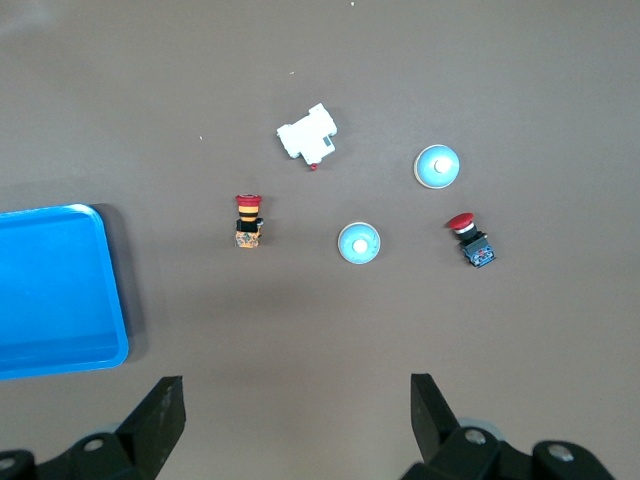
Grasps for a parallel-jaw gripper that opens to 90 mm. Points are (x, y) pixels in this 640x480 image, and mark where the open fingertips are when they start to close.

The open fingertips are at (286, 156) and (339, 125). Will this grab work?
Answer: Yes

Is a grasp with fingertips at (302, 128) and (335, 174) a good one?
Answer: No

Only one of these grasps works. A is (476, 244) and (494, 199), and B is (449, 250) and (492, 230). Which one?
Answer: B

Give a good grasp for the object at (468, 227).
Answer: [[452, 248], [487, 229]]

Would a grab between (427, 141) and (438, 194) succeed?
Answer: Yes

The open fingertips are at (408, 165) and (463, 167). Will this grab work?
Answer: Yes

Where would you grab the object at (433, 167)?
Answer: [[432, 139], [438, 194]]

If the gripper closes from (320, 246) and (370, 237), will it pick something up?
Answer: No

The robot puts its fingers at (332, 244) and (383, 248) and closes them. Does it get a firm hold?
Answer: Yes

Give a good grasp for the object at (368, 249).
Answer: [[334, 251], [384, 232]]

